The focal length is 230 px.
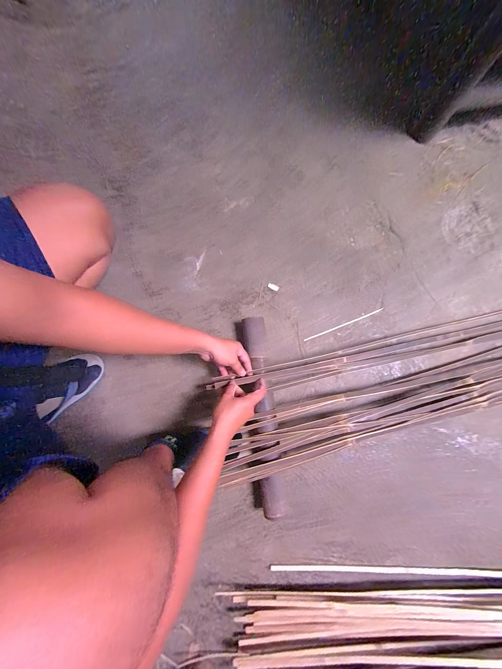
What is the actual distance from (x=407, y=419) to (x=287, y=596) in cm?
49.3

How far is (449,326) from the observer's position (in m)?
0.665

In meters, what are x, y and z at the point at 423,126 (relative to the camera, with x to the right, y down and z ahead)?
(0.593, -0.714, 0.782)

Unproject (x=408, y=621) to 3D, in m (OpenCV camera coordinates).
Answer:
(0.339, 0.616, 0.490)

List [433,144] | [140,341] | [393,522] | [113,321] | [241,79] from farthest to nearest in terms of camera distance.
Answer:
[433,144]
[241,79]
[393,522]
[140,341]
[113,321]

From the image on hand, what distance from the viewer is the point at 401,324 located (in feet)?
2.235

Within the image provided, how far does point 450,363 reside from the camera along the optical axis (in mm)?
652

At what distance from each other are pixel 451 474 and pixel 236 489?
0.574 m

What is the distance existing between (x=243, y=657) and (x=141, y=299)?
88.4 centimetres

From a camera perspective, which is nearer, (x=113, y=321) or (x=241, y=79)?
(x=113, y=321)

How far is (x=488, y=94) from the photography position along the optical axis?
70.3 cm

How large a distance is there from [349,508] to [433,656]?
0.283m

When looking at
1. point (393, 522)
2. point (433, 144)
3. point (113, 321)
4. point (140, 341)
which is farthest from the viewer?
point (433, 144)

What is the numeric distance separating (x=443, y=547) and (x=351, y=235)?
89.1cm

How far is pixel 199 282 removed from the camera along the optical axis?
0.706 meters

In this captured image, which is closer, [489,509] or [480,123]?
[489,509]

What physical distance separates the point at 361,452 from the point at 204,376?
0.472 m

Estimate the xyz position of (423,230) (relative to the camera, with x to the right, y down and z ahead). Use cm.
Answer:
(56.7, -34.1, 74.8)

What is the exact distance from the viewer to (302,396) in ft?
2.110

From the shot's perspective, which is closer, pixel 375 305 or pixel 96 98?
pixel 375 305

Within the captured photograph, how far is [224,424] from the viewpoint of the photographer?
1.467 feet

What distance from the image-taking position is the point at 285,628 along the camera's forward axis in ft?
1.669

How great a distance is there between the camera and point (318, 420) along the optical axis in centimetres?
56.7
